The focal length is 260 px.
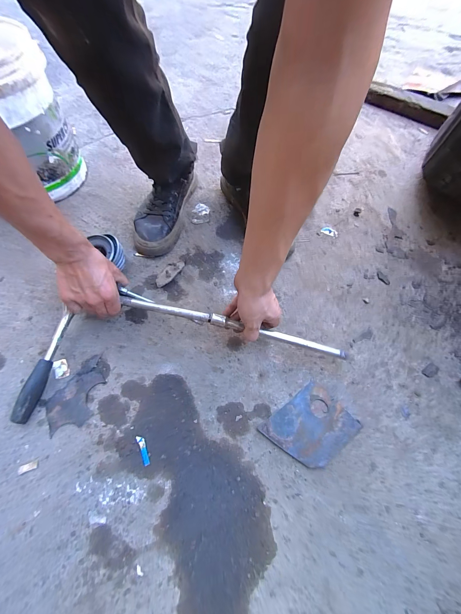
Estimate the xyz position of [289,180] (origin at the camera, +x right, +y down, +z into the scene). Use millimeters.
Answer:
(51, -110, 221)

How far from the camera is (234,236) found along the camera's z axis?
0.616 m

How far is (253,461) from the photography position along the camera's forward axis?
0.393 meters

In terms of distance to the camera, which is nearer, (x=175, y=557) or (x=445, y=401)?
(x=175, y=557)

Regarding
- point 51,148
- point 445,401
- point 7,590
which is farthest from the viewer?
point 51,148

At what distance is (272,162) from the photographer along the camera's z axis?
8.76 inches

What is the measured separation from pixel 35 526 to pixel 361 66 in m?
0.611

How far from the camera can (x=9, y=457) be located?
1.284 feet

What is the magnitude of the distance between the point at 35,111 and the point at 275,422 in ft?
2.476

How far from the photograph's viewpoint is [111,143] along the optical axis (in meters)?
0.775

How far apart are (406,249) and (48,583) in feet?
2.829

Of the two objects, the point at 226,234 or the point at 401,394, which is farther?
the point at 226,234

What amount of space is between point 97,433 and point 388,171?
970 mm

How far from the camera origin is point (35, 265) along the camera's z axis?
564 mm

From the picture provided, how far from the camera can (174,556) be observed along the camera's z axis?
343mm

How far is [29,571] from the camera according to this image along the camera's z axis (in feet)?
1.088

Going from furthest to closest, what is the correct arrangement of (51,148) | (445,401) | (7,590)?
1. (51,148)
2. (445,401)
3. (7,590)

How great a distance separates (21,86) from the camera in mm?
467

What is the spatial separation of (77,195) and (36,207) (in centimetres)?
42.9

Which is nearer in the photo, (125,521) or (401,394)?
(125,521)

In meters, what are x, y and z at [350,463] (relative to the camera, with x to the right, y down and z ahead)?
(0.185, 0.242, 0.394)

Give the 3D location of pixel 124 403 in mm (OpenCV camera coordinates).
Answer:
(-179, 163, 431)

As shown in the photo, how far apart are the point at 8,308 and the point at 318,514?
658mm
